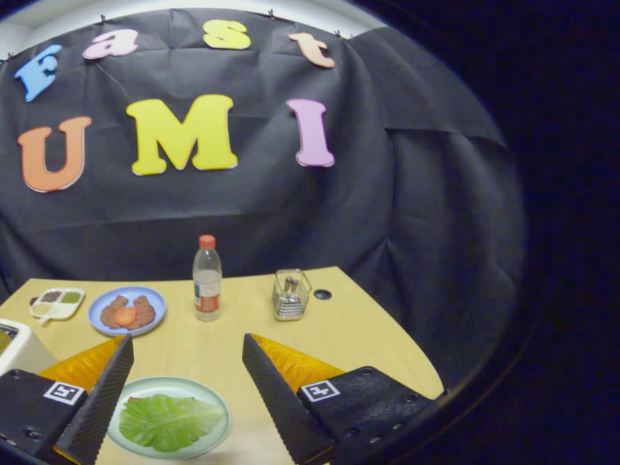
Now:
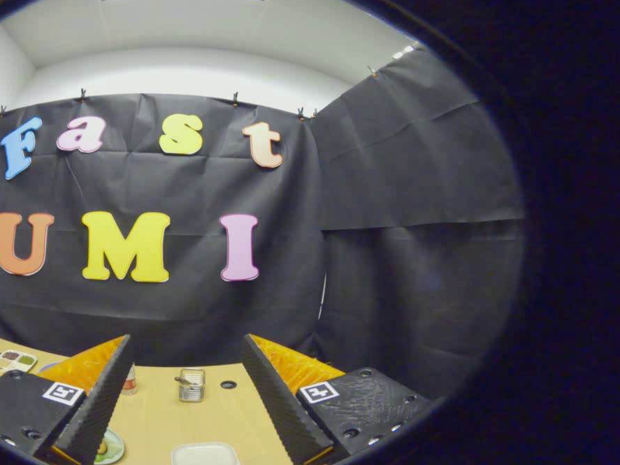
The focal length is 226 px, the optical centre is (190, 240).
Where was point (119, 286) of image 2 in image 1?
[179, 179]
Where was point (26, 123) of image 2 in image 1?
[43, 52]
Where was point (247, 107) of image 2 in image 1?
[285, 21]
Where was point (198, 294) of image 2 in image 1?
[274, 181]
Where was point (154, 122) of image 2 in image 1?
[193, 25]
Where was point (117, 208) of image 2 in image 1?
[167, 94]
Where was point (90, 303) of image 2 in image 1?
[144, 206]
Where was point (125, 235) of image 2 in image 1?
[181, 119]
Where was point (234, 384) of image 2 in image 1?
[328, 294]
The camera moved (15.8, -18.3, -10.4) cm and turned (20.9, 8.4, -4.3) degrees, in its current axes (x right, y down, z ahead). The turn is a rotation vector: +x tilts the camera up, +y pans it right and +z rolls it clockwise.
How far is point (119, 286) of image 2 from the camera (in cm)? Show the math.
Match in image 1: (179, 179)
Lens distortion: too large to triangulate
Depth ≈ 89.8 cm
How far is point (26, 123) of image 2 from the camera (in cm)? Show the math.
Match in image 1: (43, 52)
Lens distortion: too large to triangulate
Depth ≈ 82.5 cm
